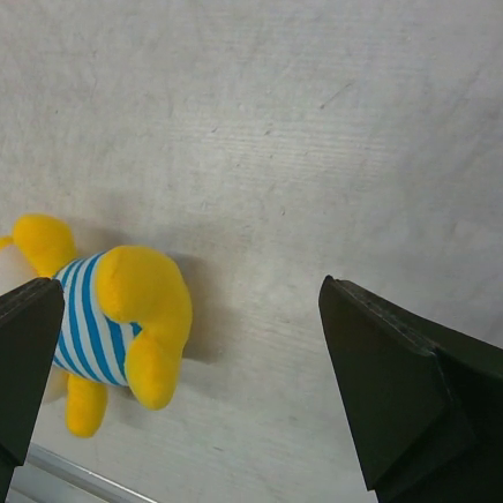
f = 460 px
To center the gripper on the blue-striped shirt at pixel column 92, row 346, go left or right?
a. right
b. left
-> b
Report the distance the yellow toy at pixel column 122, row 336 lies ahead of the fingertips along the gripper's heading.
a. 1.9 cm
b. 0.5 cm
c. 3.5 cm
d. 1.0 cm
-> c
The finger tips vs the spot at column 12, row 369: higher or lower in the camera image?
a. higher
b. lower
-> a
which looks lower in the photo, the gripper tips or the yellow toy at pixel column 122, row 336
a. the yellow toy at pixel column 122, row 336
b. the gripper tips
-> a
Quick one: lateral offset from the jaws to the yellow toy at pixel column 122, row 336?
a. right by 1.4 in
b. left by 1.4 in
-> b
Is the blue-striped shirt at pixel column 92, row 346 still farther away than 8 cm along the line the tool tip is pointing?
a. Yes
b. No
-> b
